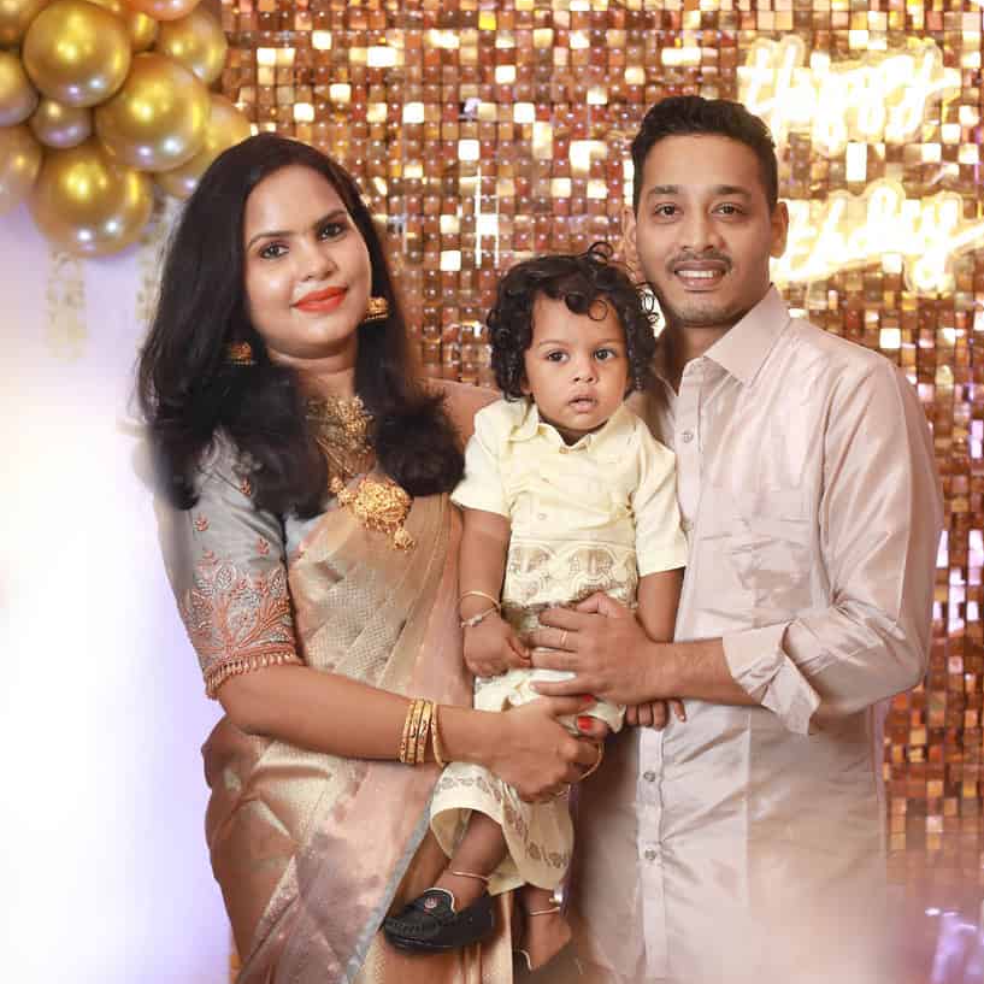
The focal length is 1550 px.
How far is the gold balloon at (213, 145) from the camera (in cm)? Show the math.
Edges: (159, 189), (238, 109)
Real span ≈ 21.2 cm
Span in the image = √((238 - 159)² + (189 - 109)²) = 112 px
Distance from the camera = focal length · real span / span in the image = 1550 · 21.2 / 112 = 293.4 cm
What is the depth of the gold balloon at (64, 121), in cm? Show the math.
Edges: (28, 124), (92, 124)
Real span ≈ 11.3 cm
Span in the image = 92 - 28 = 64 px
Distance from the camera = focal length · real span / span in the image = 1550 · 11.3 / 64 = 273.7 cm
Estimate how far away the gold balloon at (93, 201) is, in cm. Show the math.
Edges: (31, 201), (155, 201)
Real span ≈ 22.7 cm
Span in the image = 155 - 31 = 124 px
Distance from the camera = focal length · real span / span in the image = 1550 · 22.7 / 124 = 283.8 cm
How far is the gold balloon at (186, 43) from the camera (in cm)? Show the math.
Edges: (160, 26), (222, 72)
Real span ≈ 14.5 cm
Span in the image = √((222 - 160)² + (72 - 26)²) = 77 px
Distance from the camera = focal length · real span / span in the image = 1550 · 14.5 / 77 = 291.9 cm
